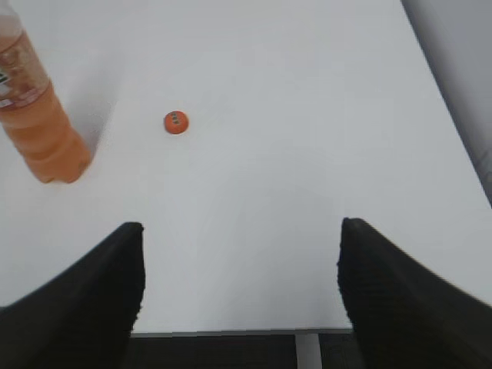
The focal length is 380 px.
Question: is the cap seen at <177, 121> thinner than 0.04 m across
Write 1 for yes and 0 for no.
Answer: 1

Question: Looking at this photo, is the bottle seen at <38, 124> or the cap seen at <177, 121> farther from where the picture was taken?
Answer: cap

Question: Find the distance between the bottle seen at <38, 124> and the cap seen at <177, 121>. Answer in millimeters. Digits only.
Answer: 152

